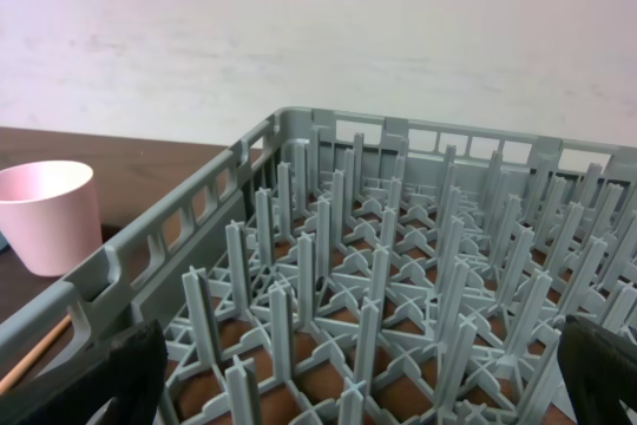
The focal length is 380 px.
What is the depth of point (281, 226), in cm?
38.8
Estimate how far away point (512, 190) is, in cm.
48.7
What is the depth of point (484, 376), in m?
0.263
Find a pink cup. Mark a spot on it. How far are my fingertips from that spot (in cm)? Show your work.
Where the fingertips would meet: at (363, 351), depth ~ 9.5 cm
Pink cup: at (44, 202), depth ~ 29.2 cm
Forward = object depth - fingertip depth = 29.2 - 9.5 = 19.7 cm
Right of the fingertips ~ -24.6 cm
Down from the fingertips ~ -4.1 cm
Straight-line distance = sqrt(forward**2 + right**2 + down**2) = sqrt(19.7**2 + (-24.6)**2 + (-4.1)**2) = 31.8 cm
